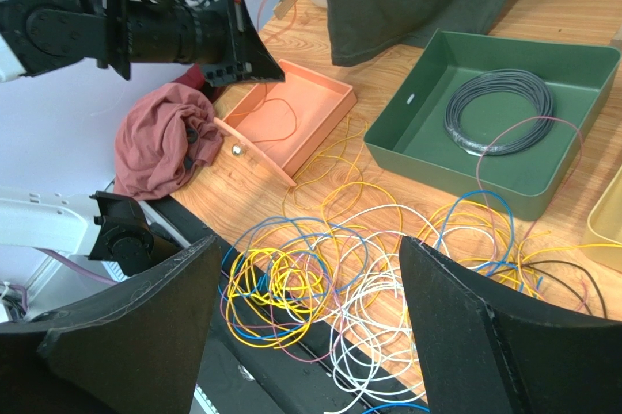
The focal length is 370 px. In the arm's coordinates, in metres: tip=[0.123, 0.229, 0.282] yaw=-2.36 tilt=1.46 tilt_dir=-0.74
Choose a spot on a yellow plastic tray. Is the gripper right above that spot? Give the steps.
Yellow plastic tray: at (615, 217)
Where the gripper would land: (431, 358)
Error right in the picture ≈ 0.187 m
Error up in the picture ≈ 0.107 m
Picture right, in the arm's axes = (cos(yaw), sin(yaw)) = (cos(-2.36), sin(-2.36)) = (-0.710, -0.704)
Picture up, in the arm's axes = (-sin(yaw), cos(yaw)) = (0.704, -0.710)
Move = error right · picture right + error up · picture up = 0.187 · (-0.710, -0.704) + 0.107 · (0.704, -0.710) = (-0.057, -0.208) m
Target = tip + move = (0.123, 0.229) + (-0.057, -0.208) = (0.066, 0.021) m
Length of the move = √((-0.057)² + (-0.208)²) = 0.216 m
Lined up (within 0.02 m)? 0.216 ≥ 0.02, so no
